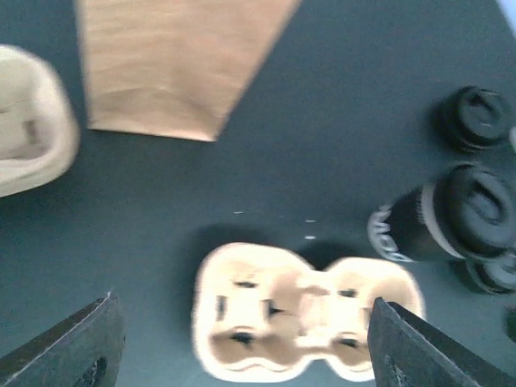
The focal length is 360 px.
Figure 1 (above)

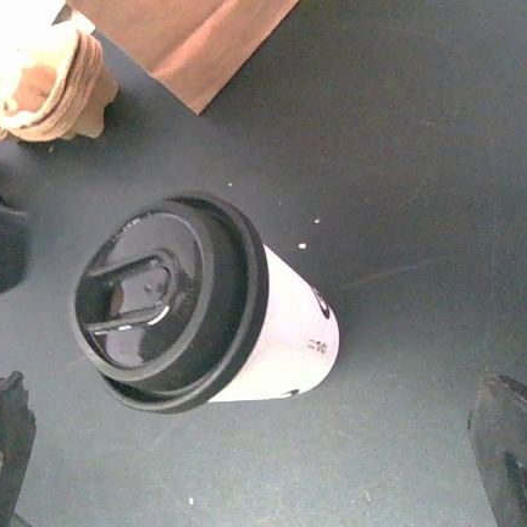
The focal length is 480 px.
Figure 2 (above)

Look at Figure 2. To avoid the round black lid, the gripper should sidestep right.
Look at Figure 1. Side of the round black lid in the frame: right.
